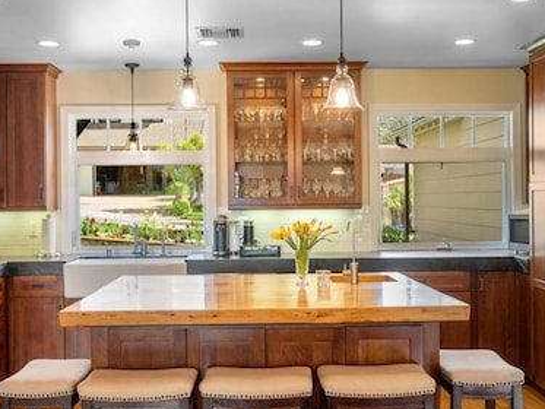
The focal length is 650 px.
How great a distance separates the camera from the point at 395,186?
594cm

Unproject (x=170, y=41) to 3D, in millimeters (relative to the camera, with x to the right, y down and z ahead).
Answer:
(-731, -1165, 4665)

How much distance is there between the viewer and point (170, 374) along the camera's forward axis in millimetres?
2672

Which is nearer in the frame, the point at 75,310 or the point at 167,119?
the point at 75,310

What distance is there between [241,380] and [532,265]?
3060 mm

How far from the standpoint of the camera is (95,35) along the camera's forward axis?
449cm

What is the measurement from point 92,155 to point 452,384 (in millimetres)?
4067

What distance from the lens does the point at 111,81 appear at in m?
5.77

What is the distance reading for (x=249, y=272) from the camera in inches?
197

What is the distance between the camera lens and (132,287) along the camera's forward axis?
338 centimetres

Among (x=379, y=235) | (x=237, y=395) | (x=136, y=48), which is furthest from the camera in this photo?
(x=379, y=235)

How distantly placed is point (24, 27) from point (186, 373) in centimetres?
273

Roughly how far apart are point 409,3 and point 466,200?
107 inches

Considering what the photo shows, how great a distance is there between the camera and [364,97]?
578 centimetres

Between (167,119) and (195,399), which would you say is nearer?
(195,399)

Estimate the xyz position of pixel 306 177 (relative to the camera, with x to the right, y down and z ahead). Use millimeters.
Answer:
(285, -230, 5552)

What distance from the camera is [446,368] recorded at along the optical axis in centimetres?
279

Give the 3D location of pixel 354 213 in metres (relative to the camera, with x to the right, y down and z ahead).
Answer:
(0.73, 0.08, 5.81)

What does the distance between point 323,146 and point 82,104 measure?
2149 mm

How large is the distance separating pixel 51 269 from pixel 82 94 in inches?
64.5

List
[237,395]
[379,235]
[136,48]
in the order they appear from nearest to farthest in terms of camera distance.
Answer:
1. [237,395]
2. [136,48]
3. [379,235]

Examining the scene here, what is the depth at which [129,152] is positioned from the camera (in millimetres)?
5840
